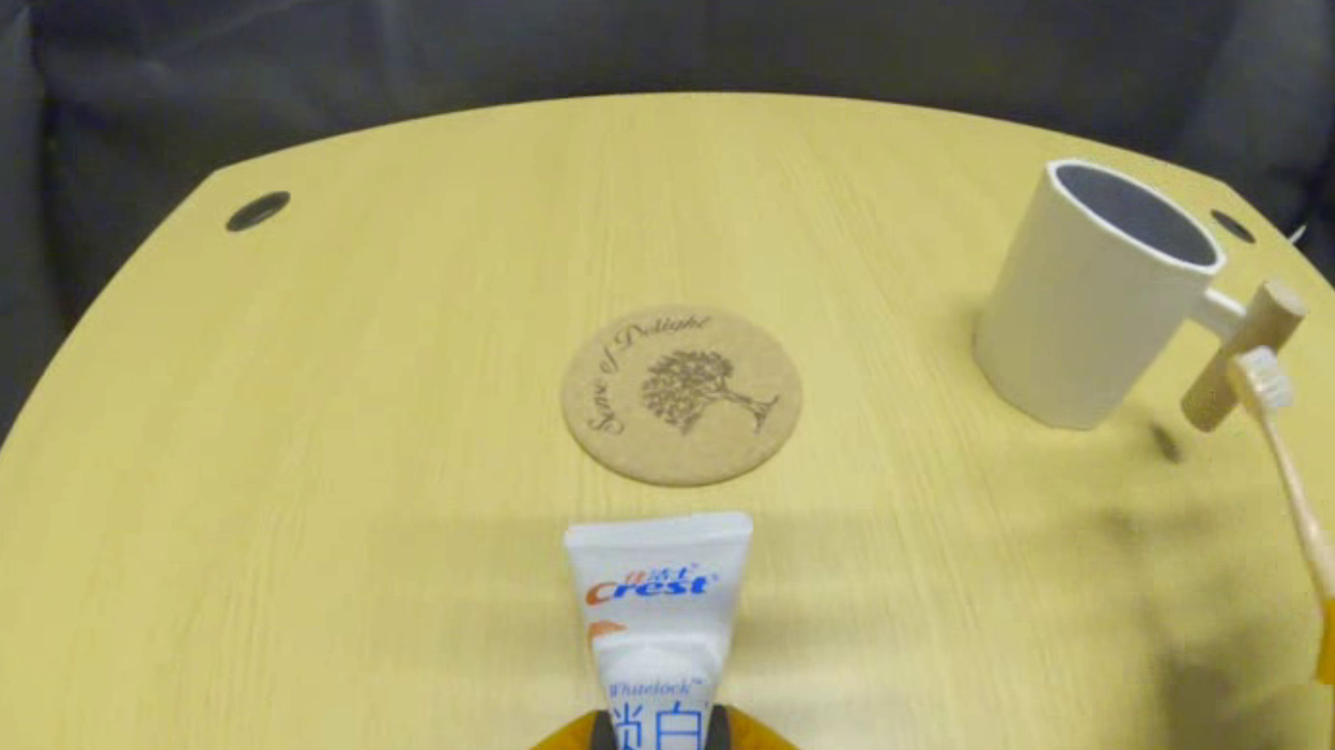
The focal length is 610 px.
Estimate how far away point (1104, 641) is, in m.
0.176
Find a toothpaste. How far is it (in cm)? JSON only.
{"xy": [655, 565], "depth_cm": 16.1}
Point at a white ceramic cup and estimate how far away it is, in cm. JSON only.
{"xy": [1110, 267], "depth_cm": 16.6}
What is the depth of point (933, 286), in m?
0.292
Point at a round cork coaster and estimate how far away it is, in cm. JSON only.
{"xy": [682, 378], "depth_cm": 25.1}
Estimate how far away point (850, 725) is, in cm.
16.9
